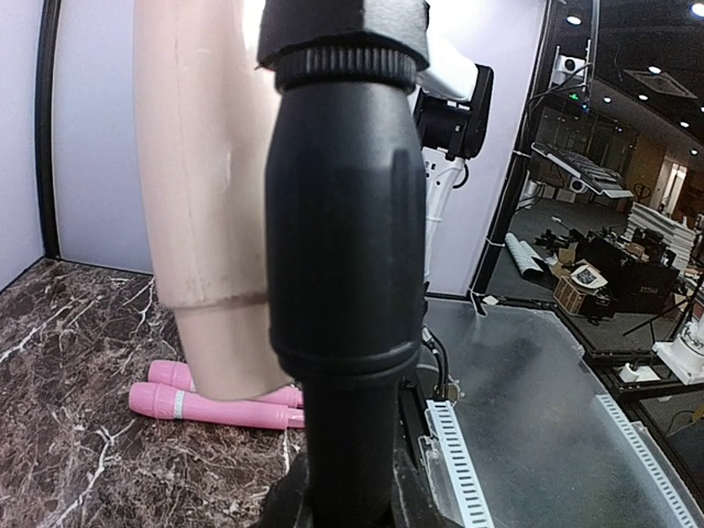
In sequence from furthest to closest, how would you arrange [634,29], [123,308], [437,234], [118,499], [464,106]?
[634,29] > [437,234] > [123,308] > [464,106] > [118,499]

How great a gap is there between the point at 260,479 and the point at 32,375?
1.188 feet

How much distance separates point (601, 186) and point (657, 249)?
11.643 ft

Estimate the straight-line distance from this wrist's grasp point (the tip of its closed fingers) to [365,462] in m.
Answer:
0.038

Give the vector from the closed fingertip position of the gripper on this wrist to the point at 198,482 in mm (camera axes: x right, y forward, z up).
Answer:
(-162, 257, -185)

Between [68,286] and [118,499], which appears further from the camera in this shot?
[68,286]

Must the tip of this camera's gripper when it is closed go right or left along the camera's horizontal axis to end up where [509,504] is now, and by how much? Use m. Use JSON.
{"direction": "right", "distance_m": 0.206}

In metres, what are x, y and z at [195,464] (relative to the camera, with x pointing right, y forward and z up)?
(-0.169, 0.369, -0.227)

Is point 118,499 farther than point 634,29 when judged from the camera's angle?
No

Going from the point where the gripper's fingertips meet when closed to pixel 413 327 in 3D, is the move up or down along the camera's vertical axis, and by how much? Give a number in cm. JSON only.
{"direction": "up", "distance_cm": 4.5}

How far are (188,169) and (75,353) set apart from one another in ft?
1.879

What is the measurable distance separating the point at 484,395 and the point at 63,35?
1.072 m

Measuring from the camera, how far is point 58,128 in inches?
24.44

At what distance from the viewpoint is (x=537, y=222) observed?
164.66 inches

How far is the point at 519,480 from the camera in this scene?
411mm

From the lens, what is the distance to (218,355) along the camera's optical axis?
6.4cm

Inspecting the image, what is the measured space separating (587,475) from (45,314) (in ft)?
3.006

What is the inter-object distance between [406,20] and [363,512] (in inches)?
3.36

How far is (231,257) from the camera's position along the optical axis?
0.064m

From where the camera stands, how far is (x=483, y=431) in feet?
1.601

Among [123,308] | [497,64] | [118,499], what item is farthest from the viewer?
[497,64]

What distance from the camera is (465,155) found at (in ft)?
1.520

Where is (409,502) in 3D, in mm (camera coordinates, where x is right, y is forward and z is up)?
(13, 65, -47)

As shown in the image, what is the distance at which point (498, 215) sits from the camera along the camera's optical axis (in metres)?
0.756

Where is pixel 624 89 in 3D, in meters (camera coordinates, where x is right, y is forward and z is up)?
(3.700, 3.620, 2.315)

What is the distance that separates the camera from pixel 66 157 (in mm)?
652

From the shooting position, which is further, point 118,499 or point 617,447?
point 617,447
